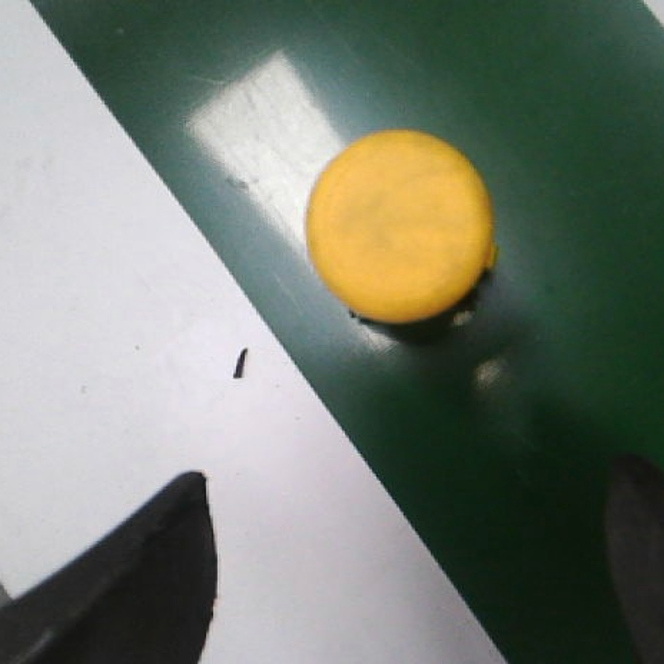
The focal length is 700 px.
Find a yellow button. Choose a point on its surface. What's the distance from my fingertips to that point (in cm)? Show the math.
Where the fingertips would meet: pixel (421, 520), depth ≈ 11.7 cm
Yellow button: pixel (399, 218), depth ≈ 13.4 cm
Ahead = object depth - fingertip depth = 13.4 - 11.7 = 1.7 cm
Right of the fingertips ≈ -0.4 cm
Down from the fingertips ≈ -5.3 cm
Straight-line distance = sqrt(ahead^2 + right^2 + down^2) = sqrt(1.7^2 + (-0.4)^2 + (-5.3)^2) = 5.6 cm
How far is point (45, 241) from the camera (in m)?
0.289
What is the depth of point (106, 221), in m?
0.288
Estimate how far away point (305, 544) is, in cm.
28.0
